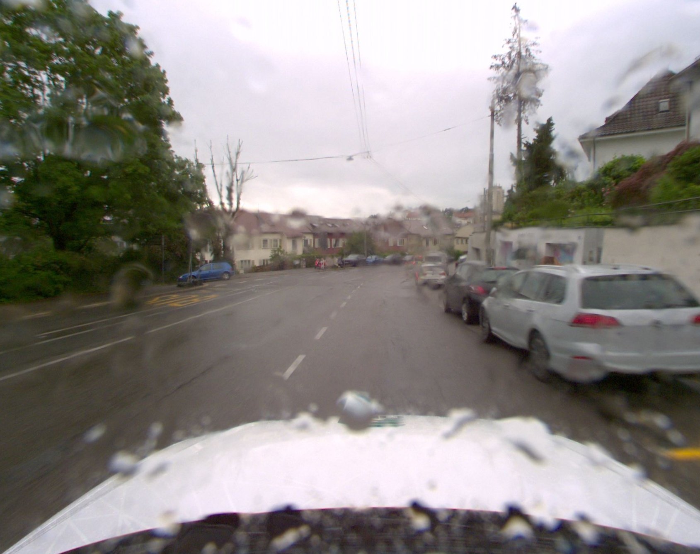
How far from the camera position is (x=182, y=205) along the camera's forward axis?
18.5 meters

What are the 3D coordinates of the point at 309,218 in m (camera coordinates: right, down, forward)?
(-6.70, -9.77, 68.32)

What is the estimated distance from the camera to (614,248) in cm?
1085

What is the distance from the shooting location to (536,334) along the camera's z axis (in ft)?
16.9

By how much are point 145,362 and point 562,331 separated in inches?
232

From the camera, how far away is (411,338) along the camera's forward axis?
8.27 metres

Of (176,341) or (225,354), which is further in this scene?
(176,341)

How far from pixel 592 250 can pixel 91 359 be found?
1338 centimetres

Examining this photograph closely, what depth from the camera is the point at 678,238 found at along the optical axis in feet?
27.9

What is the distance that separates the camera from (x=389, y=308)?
44.5 ft

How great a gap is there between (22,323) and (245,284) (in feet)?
45.1

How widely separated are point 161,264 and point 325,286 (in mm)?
16589

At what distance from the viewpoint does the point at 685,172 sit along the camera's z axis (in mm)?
10299

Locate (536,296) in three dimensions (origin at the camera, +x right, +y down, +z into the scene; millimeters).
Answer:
(2546, 261, 5400)

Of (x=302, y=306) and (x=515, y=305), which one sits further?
(x=302, y=306)

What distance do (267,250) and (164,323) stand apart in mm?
49767

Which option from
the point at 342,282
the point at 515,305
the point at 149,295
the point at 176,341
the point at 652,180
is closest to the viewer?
the point at 515,305

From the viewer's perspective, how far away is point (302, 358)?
260 inches

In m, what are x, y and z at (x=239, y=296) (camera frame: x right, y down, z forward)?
(-4.49, 0.79, 16.68)

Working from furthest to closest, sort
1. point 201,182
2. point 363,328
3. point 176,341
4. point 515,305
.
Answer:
point 201,182
point 363,328
point 176,341
point 515,305

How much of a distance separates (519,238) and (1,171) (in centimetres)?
2218

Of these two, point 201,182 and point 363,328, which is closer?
point 363,328

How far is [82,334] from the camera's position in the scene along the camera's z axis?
846 cm
